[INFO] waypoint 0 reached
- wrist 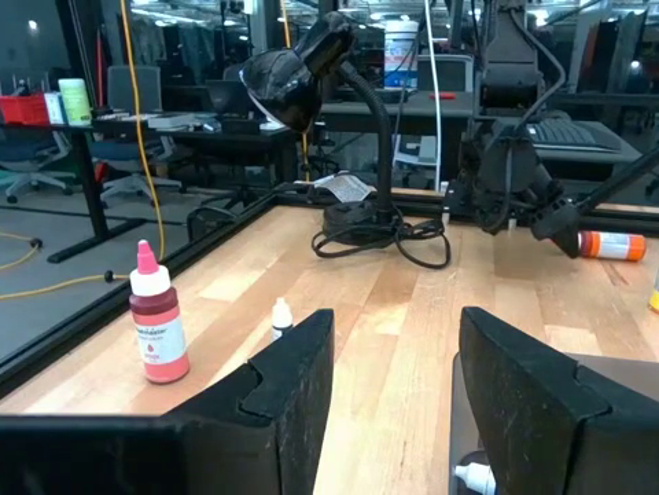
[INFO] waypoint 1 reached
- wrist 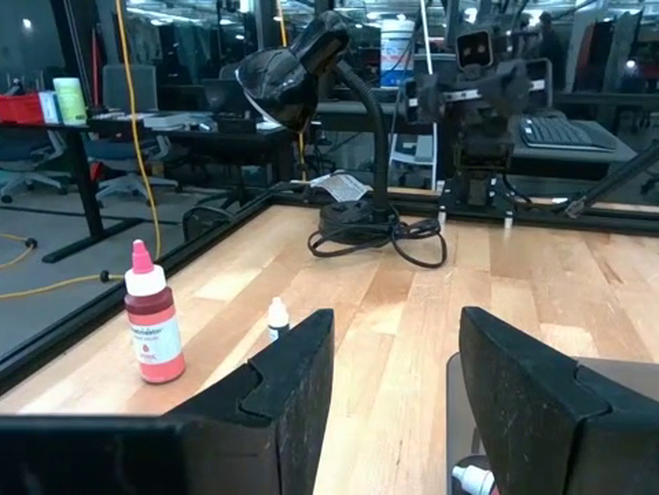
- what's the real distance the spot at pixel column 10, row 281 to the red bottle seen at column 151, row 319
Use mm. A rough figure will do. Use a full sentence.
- The vector from the spot at pixel column 10, row 281 to the red bottle seen at column 151, row 319 has a length of 2600 mm.
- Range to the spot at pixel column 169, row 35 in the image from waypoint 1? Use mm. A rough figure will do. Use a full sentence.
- The depth of the spot at pixel column 169, row 35 in the image from waypoint 1 is 3761 mm.
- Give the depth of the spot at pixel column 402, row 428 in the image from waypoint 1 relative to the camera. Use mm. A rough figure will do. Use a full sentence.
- The camera is separated from the spot at pixel column 402, row 428 in the image from waypoint 1 by 321 mm.
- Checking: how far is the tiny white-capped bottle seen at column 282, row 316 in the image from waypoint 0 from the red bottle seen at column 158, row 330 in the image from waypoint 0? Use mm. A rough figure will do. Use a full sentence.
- Between the tiny white-capped bottle seen at column 282, row 316 in the image from waypoint 0 and the red bottle seen at column 158, row 330 in the image from waypoint 0, the distance is 104 mm.
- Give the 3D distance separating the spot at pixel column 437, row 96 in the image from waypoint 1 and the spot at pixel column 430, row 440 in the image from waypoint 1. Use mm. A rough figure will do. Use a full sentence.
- The spot at pixel column 430, row 440 in the image from waypoint 1 lies at a distance from the spot at pixel column 437, row 96 in the image from waypoint 1 of about 411 mm.
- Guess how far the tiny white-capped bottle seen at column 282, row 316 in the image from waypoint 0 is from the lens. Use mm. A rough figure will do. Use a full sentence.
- The tiny white-capped bottle seen at column 282, row 316 in the image from waypoint 0 has a depth from the camera of 408 mm.
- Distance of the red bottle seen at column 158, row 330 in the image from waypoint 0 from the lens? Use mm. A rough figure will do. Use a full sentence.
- The distance between the lens and the red bottle seen at column 158, row 330 in the image from waypoint 0 is 357 mm.
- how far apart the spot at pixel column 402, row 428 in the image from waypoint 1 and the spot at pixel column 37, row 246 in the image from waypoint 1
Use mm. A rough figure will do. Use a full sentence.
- From the spot at pixel column 402, row 428 in the image from waypoint 1 to the spot at pixel column 37, row 246 in the image from waypoint 1 it is 3179 mm.
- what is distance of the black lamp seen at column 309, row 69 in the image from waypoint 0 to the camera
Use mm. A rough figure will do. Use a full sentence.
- The black lamp seen at column 309, row 69 in the image from waypoint 0 appears at a camera distance of 614 mm.
